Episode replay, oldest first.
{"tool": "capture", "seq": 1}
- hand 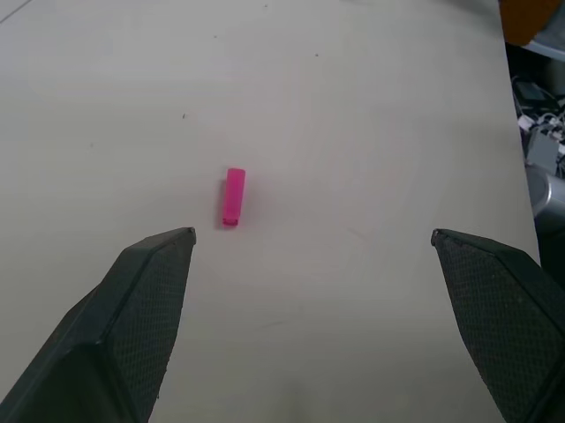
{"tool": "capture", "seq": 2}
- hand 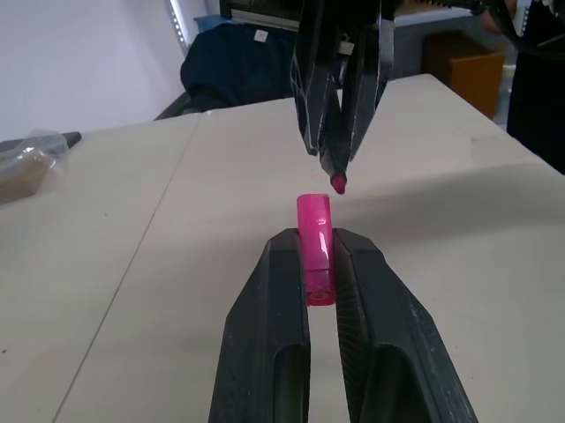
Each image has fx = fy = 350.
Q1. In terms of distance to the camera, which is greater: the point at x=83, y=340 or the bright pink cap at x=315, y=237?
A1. The point at x=83, y=340.

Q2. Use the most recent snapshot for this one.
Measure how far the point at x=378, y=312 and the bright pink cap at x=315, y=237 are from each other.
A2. 1.3 inches.

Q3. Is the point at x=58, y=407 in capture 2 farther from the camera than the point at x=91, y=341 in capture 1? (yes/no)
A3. Yes.

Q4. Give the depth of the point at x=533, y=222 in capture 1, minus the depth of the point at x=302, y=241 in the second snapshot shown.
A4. 4.8 inches.

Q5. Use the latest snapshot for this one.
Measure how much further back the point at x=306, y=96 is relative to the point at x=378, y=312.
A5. 2.0 inches.

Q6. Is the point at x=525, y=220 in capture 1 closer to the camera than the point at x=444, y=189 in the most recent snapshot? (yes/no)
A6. Yes.

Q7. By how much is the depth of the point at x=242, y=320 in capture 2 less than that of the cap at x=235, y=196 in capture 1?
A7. 4.5 inches.

